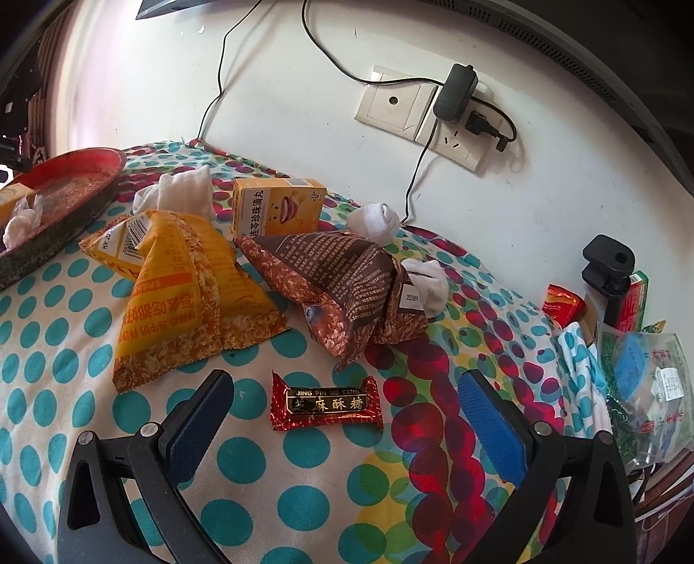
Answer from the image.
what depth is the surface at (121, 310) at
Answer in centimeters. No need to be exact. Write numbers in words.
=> thirteen centimetres
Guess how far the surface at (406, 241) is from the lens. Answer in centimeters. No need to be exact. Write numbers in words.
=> thirty-two centimetres
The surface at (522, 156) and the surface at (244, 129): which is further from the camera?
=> the surface at (244, 129)
